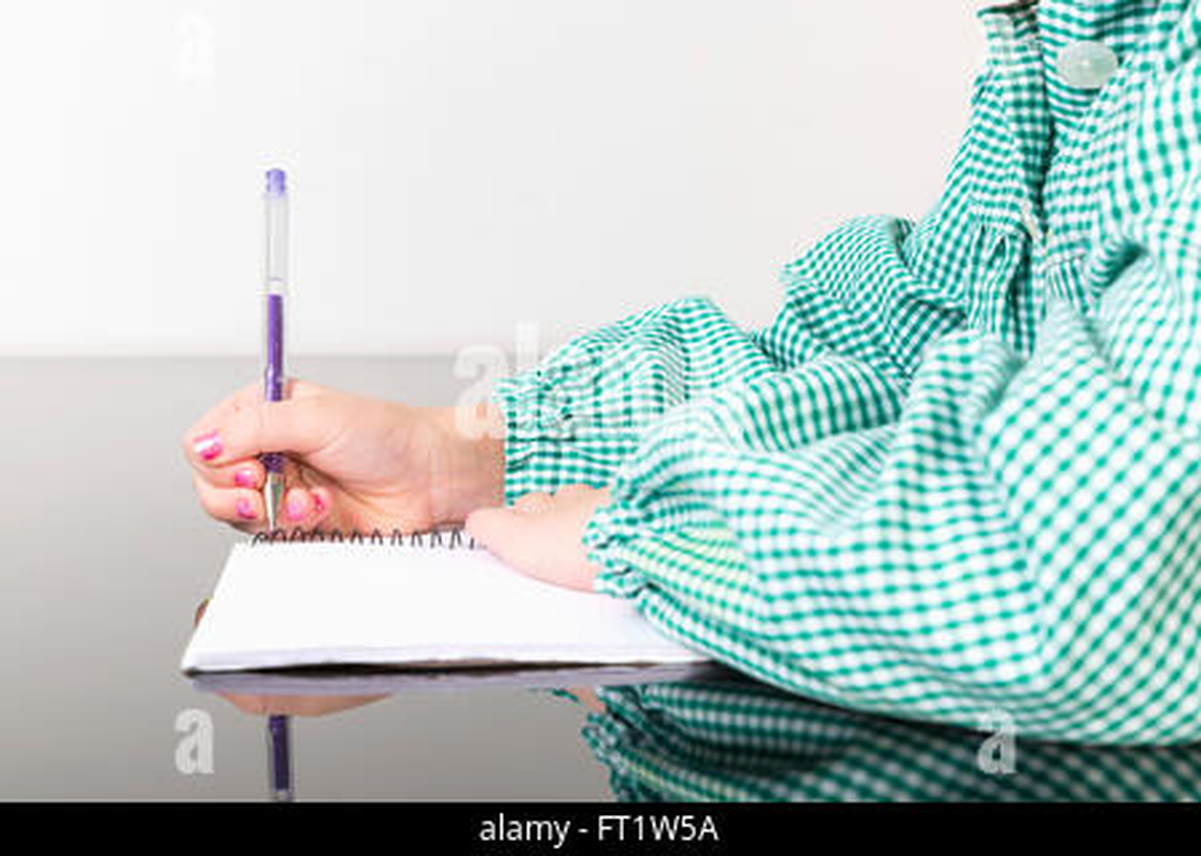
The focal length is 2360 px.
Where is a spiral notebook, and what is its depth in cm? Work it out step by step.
Location: (407, 608)
Opposite edges: (209, 603), (702, 656)
Apparent span = √((702 − 209)² + (656 − 603)²) = 496 px
True span ≈ 18.8 cm
Depth = focal length × true span / apparent span = 2360 × 18.8 / 496 = 89.5 cm
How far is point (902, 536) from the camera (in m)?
0.806
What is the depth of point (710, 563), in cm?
87.2
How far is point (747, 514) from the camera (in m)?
0.836
